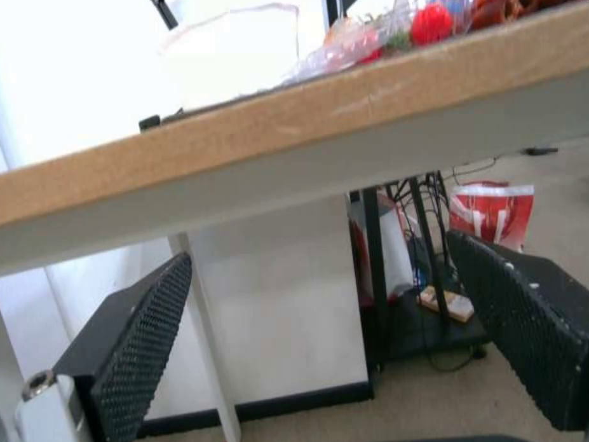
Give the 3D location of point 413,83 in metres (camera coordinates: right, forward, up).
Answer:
(0.058, 0.150, 0.050)

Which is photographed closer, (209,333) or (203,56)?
(203,56)

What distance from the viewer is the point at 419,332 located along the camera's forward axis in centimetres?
107.0

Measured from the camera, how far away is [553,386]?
0.075m

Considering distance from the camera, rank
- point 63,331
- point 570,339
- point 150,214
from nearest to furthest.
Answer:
point 570,339, point 150,214, point 63,331

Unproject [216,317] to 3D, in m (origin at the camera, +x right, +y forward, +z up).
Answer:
(-0.237, 0.950, -0.226)

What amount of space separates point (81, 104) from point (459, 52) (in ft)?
3.105

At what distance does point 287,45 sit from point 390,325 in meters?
0.907

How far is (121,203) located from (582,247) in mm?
1873

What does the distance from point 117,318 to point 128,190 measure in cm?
11.2

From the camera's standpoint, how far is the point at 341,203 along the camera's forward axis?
855 mm

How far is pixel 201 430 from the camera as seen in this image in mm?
1050

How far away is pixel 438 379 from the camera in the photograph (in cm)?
99.7

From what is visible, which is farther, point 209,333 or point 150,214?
point 209,333

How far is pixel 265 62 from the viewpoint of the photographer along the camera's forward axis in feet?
1.412

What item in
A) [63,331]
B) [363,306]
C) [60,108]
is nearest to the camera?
[60,108]

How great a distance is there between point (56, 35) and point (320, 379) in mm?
1036

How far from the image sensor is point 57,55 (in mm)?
784

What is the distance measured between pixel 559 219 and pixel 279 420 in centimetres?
169.9

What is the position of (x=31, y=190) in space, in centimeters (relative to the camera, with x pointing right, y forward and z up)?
(-14.9, 17.2, 1.3)

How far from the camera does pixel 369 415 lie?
0.948 metres

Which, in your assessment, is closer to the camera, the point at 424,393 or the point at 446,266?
the point at 424,393

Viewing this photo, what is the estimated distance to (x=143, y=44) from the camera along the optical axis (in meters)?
0.775
